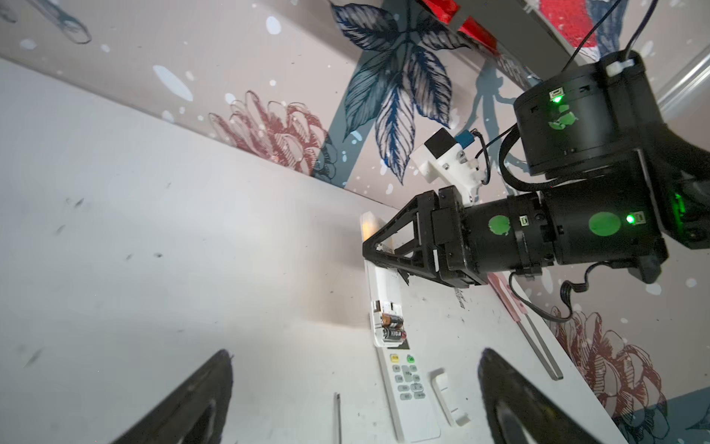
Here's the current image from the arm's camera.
camera distance: the point at column 353, row 130 less than the point at column 444, row 412? no
camera distance: the point at column 65, row 75 less than the point at column 572, row 116? no
camera distance: the point at column 361, row 94 less than the point at column 198, row 321? no
What's the depth of the point at column 574, row 246 in this frame? Give it in cm. 17.4 cm
How much is the distance from the point at column 198, row 321 to the point at column 65, row 75? Give it in cm. 46.6 cm
